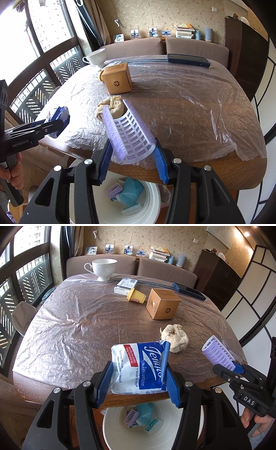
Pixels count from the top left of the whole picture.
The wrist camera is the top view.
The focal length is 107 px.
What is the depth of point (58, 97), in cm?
33.0
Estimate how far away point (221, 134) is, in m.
0.131
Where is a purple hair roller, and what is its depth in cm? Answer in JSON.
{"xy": [128, 131], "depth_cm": 12.0}
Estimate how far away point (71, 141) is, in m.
0.188
